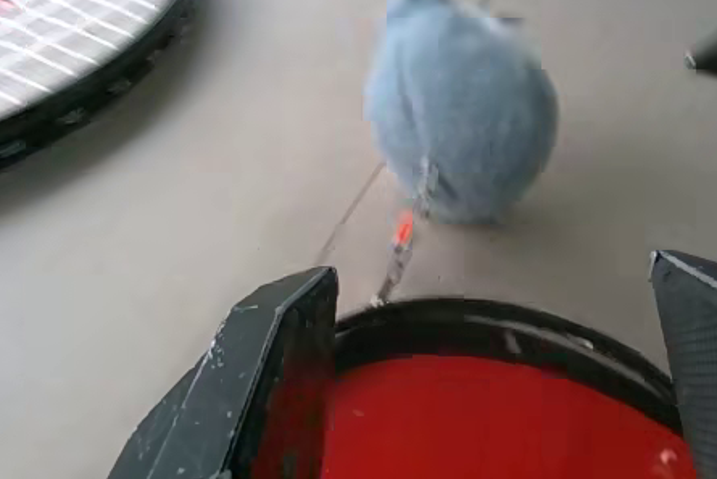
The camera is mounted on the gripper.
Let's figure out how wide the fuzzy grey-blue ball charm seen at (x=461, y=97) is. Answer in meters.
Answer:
0.080 m.
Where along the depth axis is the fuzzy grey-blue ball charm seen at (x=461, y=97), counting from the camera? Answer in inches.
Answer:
9.1 in.
